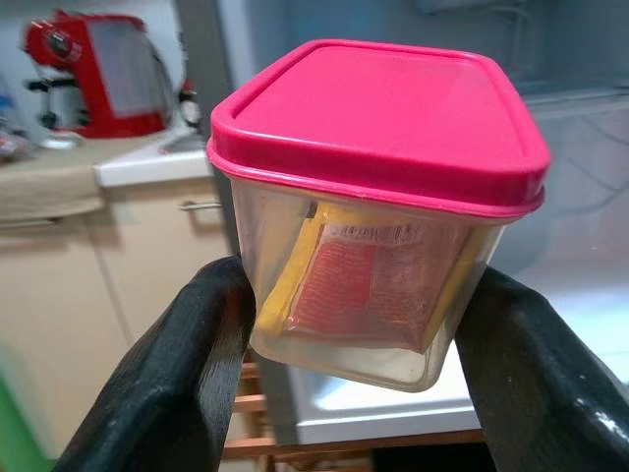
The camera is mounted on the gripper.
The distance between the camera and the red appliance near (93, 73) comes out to 92.8 cm.
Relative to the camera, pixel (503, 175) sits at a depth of 6.1 cm.
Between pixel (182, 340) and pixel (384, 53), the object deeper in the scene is pixel (384, 53).
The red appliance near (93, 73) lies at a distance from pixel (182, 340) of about 108.0 cm.
